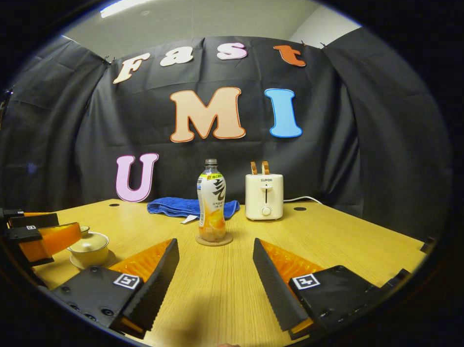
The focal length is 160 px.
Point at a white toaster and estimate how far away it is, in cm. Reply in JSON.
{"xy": [264, 195], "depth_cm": 48.3}
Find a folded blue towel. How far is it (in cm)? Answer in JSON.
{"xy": [178, 206], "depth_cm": 60.2}
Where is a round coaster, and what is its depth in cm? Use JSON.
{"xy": [214, 240], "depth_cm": 35.9}
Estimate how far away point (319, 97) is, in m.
0.636
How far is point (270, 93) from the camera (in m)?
0.695
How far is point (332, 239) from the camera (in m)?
0.289
